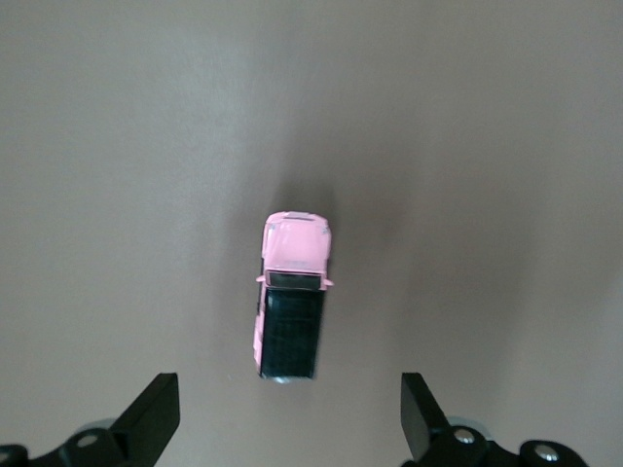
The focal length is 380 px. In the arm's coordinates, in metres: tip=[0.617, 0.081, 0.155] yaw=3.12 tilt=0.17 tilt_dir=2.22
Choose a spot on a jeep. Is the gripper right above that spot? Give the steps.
Jeep: at (291, 305)
Where the gripper would land: (284, 294)
Offset right in the picture ≈ 0.004 m
Offset up in the picture ≈ -0.009 m
Picture right, in the arm's axes = (cos(yaw), sin(yaw)) = (cos(3.12), sin(3.12)) = (-1.000, 0.022)
Picture up, in the arm's axes = (-sin(yaw), cos(yaw)) = (-0.022, -1.000)
Move = offset right × picture right + offset up × picture up = 0.004 × (-1.000, 0.022) + (-0.009) × (-0.022, -1.000) = (-0.004, 0.009) m
Target = tip + move = (0.617, 0.081) + (-0.004, 0.009) = (0.613, 0.090) m
Distance to move = √((-0.004)² + 0.009²) = 0.010 m
Lined up (within 0.02 m)? 0.010 < 0.02, so yes
